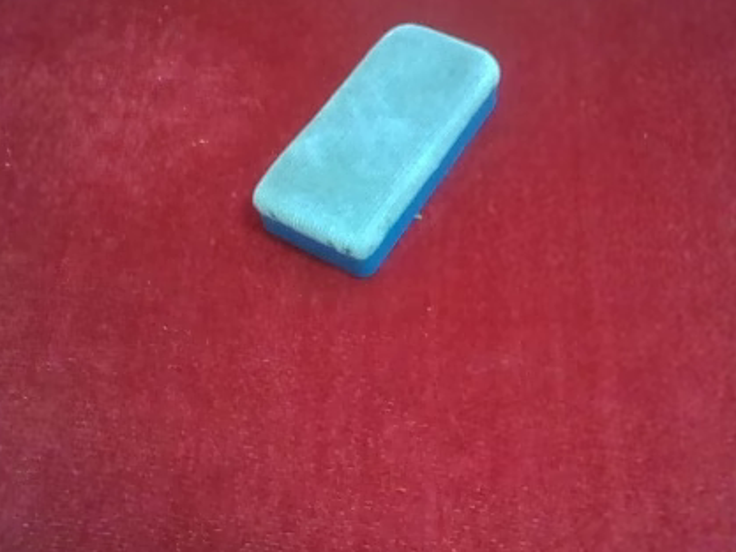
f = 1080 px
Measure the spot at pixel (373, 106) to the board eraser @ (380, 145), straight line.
about 2.1 cm
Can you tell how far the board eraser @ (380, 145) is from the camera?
about 43.3 cm
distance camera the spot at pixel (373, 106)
about 44.5 cm
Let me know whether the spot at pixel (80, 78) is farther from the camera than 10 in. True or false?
true
